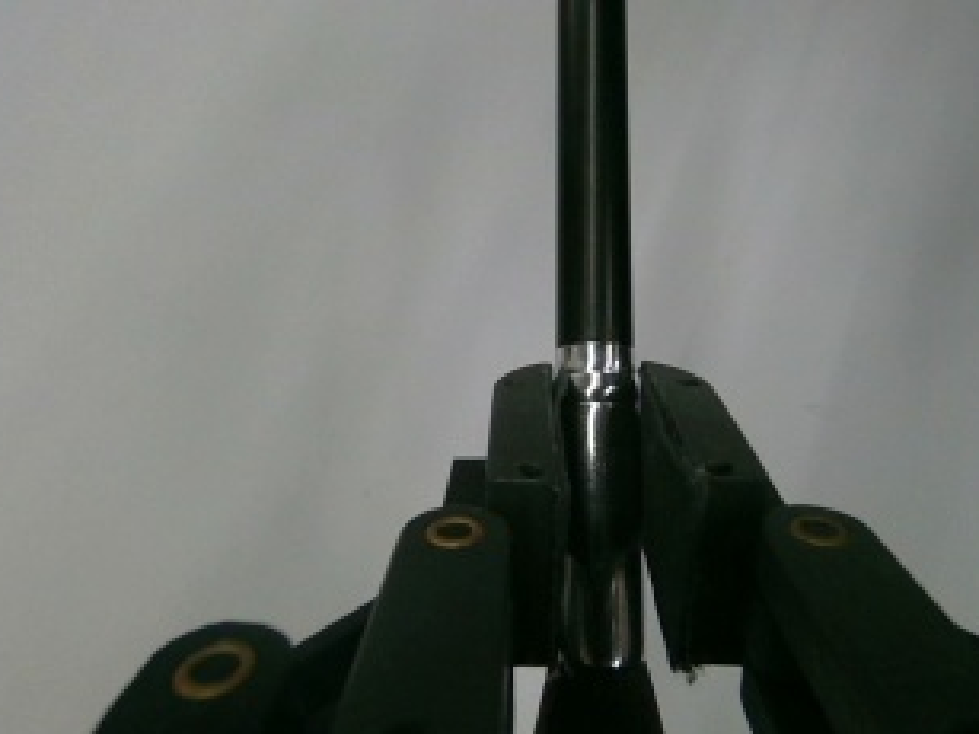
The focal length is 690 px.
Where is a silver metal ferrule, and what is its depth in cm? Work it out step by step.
Location: (594, 374)
Edges: (596, 342), (604, 665)
Apparent size = √((604 − 596)² + (665 − 342)²) = 323 px
Actual size ≈ 4.0 cm
Depth = focal length × actual size ÷ apparent size = 690 × 4.0 ÷ 323 = 8.5 cm
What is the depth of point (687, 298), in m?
0.217
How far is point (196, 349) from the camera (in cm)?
21.9
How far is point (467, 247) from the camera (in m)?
0.226
